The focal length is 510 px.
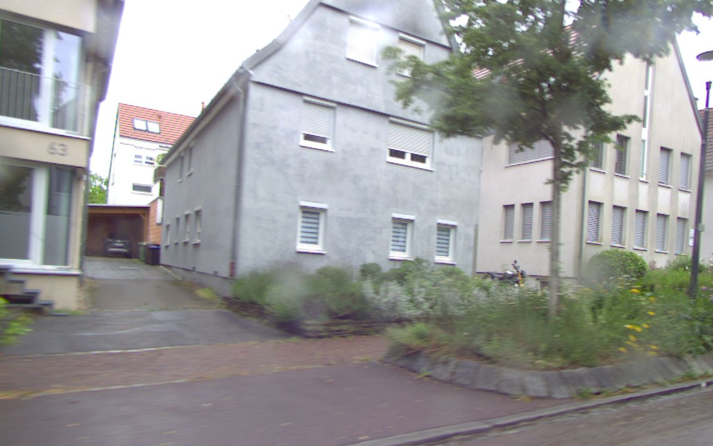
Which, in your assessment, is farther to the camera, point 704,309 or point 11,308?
point 11,308

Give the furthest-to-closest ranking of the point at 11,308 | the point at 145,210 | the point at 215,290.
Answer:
the point at 145,210, the point at 215,290, the point at 11,308

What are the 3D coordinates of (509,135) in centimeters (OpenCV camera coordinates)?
(276, -150, 943)

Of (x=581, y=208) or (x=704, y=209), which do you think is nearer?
(x=581, y=208)

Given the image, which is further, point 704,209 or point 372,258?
point 704,209

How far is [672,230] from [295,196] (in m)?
18.8

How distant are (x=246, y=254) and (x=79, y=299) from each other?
3.84 m

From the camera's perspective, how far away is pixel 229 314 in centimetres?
1085

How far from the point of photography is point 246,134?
41.4 ft

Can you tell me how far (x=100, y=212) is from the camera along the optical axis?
117ft

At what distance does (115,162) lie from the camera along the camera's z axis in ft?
134

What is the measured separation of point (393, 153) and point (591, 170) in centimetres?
936

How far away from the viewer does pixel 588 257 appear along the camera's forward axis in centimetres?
1904

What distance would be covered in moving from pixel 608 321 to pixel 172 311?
8065 millimetres

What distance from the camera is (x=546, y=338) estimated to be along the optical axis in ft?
20.5

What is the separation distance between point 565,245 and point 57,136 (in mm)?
17100

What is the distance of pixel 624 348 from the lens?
262 inches

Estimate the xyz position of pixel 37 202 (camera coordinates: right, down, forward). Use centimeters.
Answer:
(-654, -41, 1045)

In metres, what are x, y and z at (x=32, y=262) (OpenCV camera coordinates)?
(-6.64, 0.77, 10.35)

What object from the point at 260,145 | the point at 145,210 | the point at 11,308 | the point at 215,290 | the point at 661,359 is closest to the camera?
the point at 661,359

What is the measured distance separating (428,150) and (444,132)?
26.3 ft

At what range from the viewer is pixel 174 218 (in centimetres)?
2187

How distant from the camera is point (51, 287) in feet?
34.1
